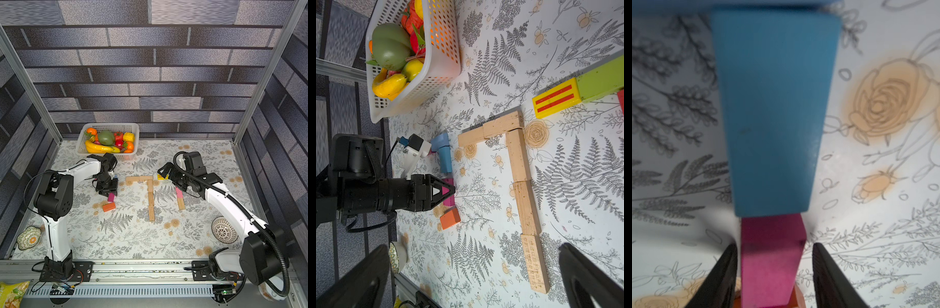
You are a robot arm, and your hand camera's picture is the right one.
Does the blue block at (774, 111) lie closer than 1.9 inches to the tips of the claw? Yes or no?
no
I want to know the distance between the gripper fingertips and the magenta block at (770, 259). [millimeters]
20 millimeters
